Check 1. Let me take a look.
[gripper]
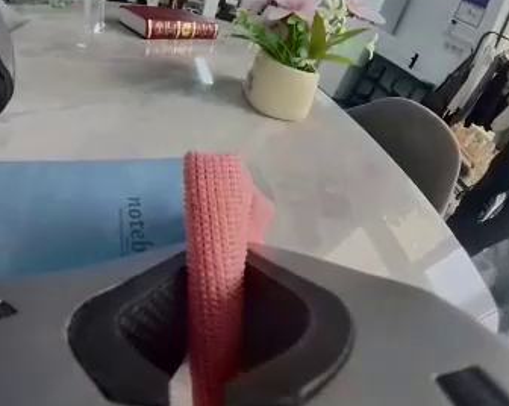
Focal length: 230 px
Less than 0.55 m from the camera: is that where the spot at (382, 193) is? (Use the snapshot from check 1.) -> yes
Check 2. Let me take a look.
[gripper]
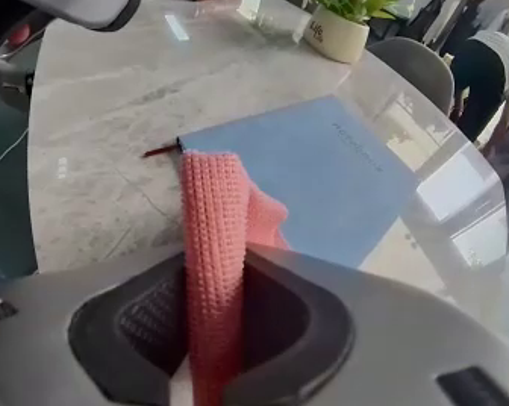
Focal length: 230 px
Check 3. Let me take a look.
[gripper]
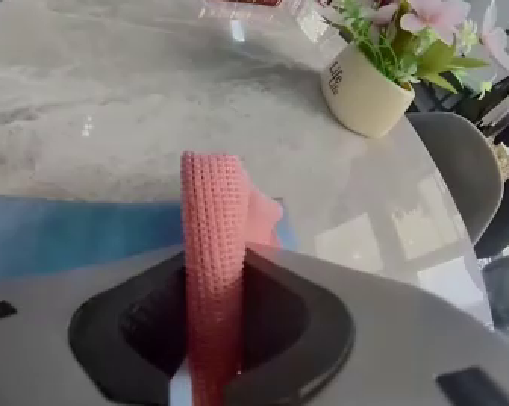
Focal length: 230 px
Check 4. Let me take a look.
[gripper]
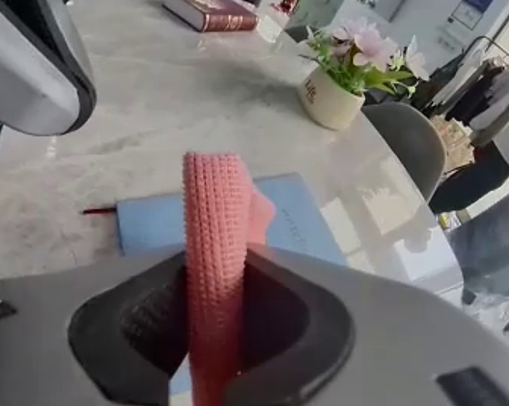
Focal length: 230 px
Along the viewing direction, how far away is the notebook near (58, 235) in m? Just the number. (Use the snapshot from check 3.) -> 0.099
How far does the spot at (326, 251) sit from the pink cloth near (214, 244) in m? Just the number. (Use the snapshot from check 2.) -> 0.103
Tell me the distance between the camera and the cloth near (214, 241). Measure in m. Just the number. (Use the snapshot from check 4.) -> 0.081
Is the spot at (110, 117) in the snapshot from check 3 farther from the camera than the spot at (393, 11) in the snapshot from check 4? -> no
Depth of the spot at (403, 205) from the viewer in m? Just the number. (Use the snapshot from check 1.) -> 0.294
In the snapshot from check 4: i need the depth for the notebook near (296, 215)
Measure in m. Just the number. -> 0.260
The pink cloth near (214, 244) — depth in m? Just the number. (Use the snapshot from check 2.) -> 0.081
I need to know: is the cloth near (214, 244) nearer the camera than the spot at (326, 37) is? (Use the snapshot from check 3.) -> yes
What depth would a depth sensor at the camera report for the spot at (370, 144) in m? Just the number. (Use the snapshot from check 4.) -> 0.461
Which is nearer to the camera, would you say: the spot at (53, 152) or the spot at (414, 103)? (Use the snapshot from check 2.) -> spot at (53, 152)
